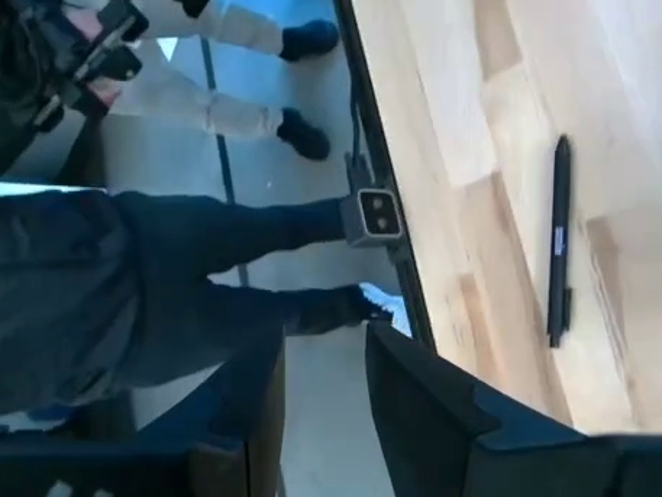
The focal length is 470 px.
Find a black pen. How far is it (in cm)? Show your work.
Location: (558, 291)
Opposite edges: (559, 139), (559, 344)
Size in the image = 344 - 139 = 205 px
Real size: about 14.0 cm
Distance from the camera = focal length * real size / size in the image = 470 * 14.0 / 205 = 32.1 cm
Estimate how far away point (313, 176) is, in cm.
175.0
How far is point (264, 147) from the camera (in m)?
1.971
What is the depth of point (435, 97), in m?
0.399
